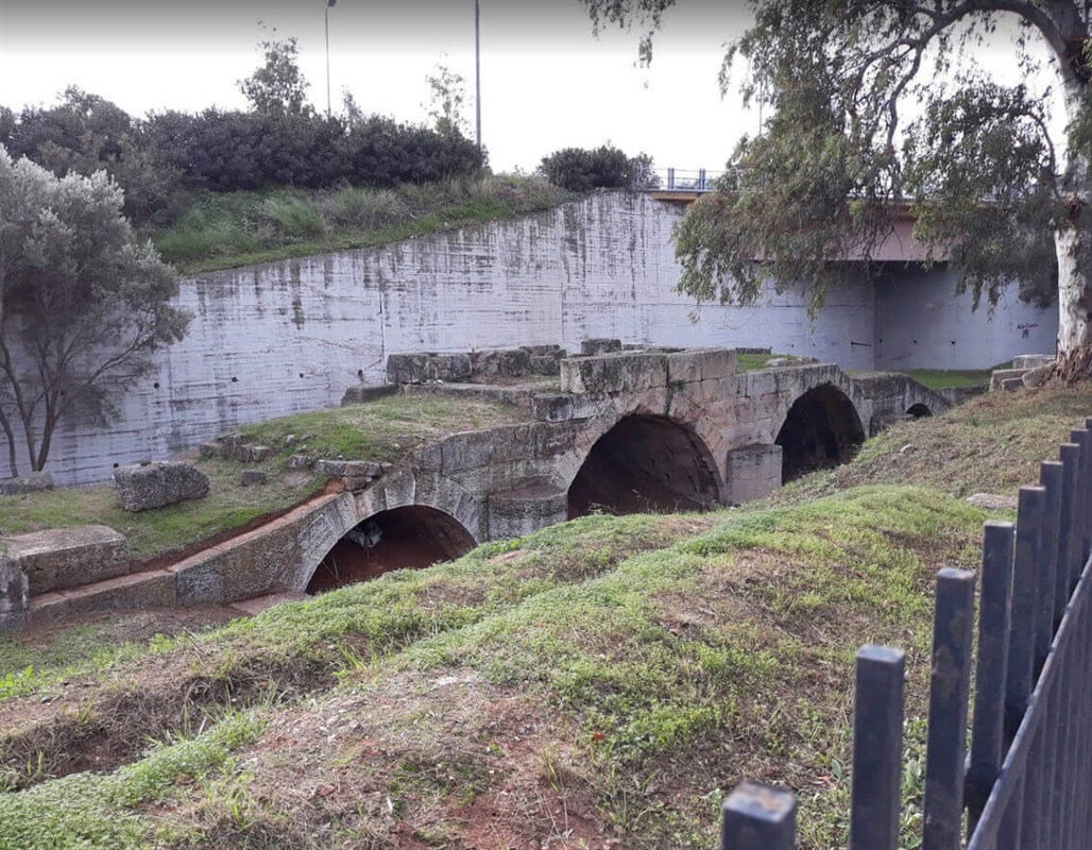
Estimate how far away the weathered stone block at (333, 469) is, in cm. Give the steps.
Edge pixels: (315, 463), (348, 463)
Real span ≈ 37.2 cm
Apparent span = 348 - 315 = 33 px
Focal length ≈ 890 px
Distance = focal length × real span / apparent span = 890 × 37.2 / 33 = 1003.3 cm
